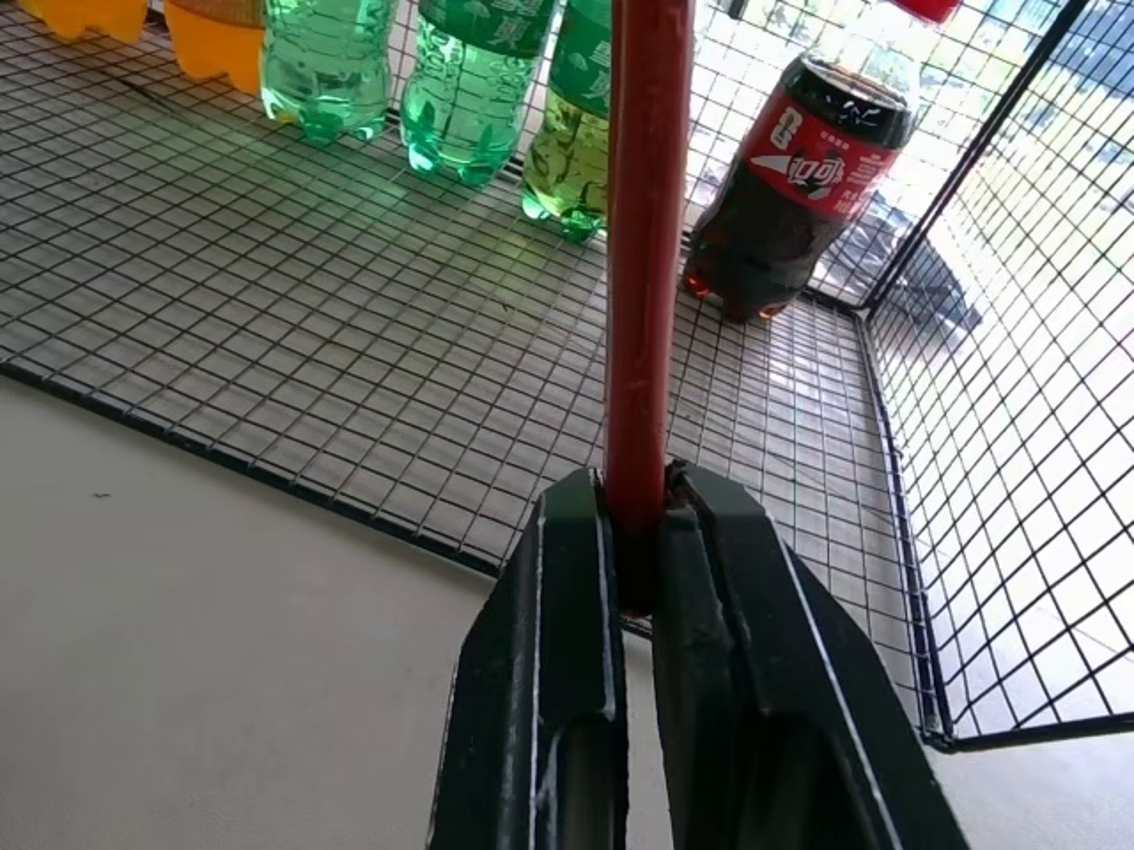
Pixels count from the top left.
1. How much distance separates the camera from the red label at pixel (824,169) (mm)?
Somewhere near 287 mm.
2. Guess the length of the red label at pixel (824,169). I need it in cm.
It's 5.6 cm long.
